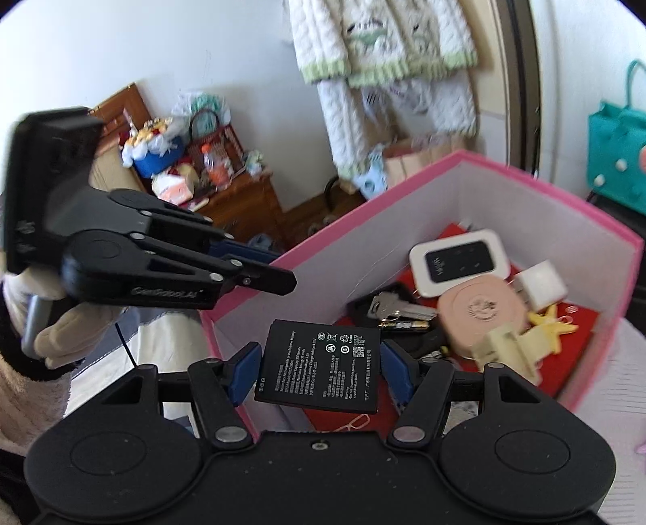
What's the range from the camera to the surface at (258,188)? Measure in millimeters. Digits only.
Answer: 1038
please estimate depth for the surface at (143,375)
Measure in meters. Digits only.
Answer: 0.077
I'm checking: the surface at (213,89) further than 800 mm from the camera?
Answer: yes
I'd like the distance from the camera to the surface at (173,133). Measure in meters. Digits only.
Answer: 0.923
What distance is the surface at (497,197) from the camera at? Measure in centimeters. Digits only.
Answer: 24.6
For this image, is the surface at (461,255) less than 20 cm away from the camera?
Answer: no
